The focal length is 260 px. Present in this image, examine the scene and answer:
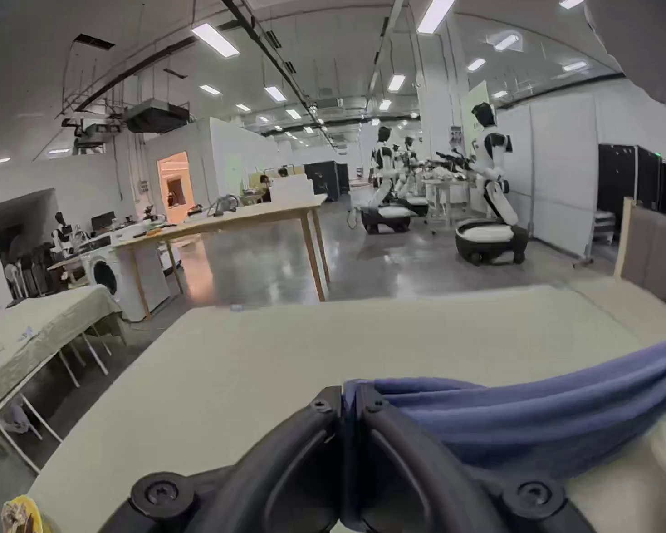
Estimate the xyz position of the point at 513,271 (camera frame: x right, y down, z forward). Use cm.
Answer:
(161.8, 3.3, 194.6)

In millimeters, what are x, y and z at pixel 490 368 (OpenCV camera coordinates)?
(365, 237, 496)

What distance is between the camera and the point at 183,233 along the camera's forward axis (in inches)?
64.12

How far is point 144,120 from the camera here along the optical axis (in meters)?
4.51

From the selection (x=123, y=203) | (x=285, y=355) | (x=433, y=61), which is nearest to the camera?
(x=285, y=355)

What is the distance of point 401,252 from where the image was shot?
284.4cm

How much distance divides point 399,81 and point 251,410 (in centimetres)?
738.8

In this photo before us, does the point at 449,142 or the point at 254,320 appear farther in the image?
the point at 449,142

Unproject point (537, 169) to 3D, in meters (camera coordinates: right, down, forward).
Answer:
(2.462, -1.220, 2.349)

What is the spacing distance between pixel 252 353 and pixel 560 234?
320.7 centimetres

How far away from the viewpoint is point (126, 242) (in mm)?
1662

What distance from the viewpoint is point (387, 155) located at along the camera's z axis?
327.7 centimetres

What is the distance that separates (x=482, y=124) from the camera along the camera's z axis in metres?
1.91

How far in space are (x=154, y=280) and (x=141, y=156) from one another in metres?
6.11

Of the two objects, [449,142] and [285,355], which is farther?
[449,142]

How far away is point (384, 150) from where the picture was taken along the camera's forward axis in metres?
3.27

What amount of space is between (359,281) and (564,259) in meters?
2.22

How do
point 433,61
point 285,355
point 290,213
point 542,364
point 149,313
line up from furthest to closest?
point 433,61
point 149,313
point 290,213
point 285,355
point 542,364

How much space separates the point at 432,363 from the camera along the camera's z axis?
0.56 metres

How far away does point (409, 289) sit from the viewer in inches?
77.85

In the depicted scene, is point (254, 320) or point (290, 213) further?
point (290, 213)

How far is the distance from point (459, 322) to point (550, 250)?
269.1 cm

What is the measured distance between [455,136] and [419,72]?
5.615ft
